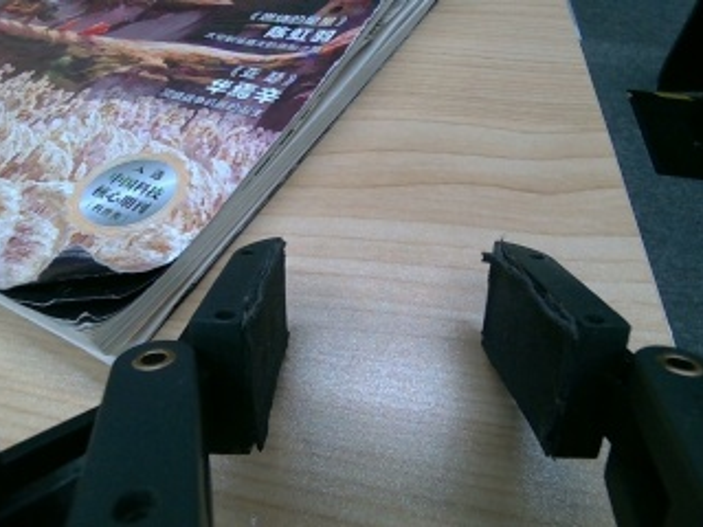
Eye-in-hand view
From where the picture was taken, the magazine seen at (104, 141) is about 13.0 centimeters away.
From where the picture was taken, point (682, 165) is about 101.2 centimeters away.
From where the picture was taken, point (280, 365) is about 9.9 centimeters away.
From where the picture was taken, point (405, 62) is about 17.5 centimeters away.
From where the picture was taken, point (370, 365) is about 10.7 centimeters away.
